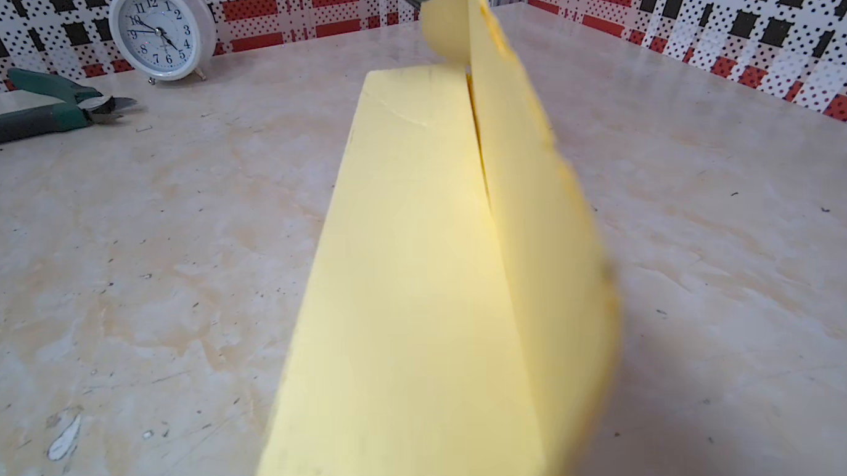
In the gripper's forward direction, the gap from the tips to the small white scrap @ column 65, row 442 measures 5cm.
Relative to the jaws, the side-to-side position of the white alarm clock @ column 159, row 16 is 22cm left.
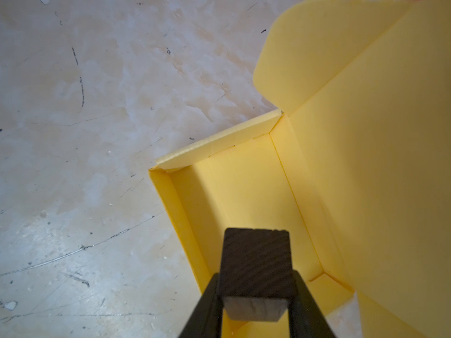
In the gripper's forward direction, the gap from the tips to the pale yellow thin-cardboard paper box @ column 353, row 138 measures 3cm.
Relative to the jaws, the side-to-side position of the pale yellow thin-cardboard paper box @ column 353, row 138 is 5cm right.
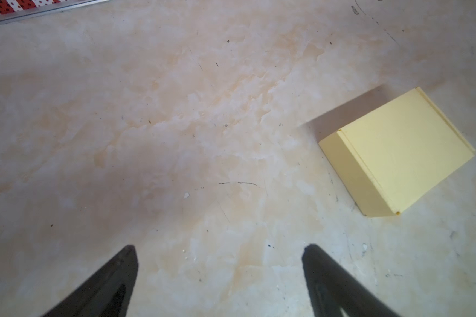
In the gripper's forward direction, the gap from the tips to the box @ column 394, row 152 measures 13cm.
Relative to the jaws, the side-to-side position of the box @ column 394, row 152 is 21cm right.
